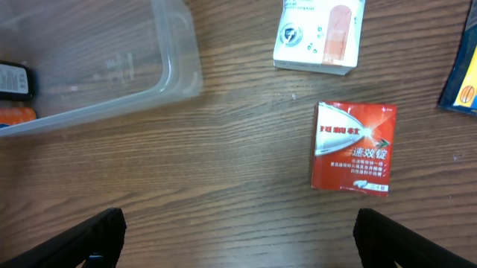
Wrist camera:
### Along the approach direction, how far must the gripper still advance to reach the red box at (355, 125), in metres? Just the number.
0.140

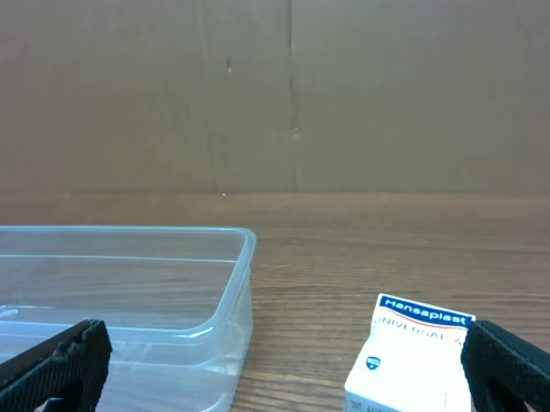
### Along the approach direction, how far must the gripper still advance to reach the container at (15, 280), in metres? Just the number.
0.249

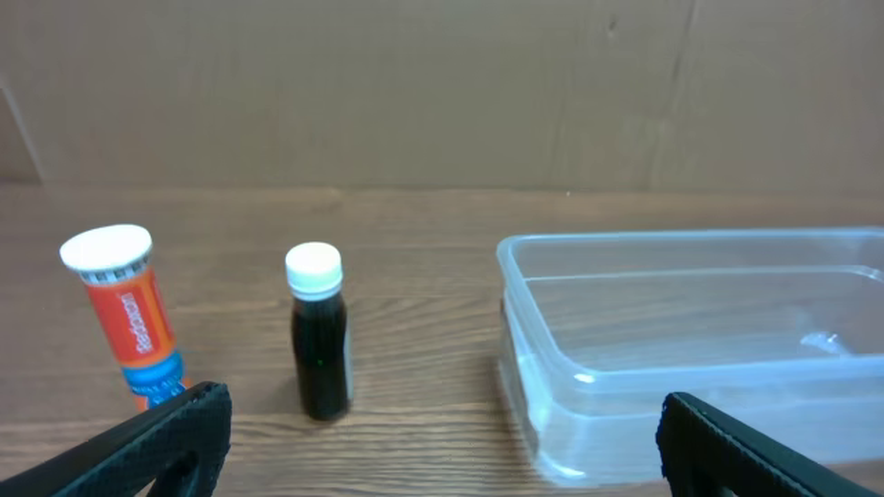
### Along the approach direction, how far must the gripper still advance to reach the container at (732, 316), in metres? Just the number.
0.230

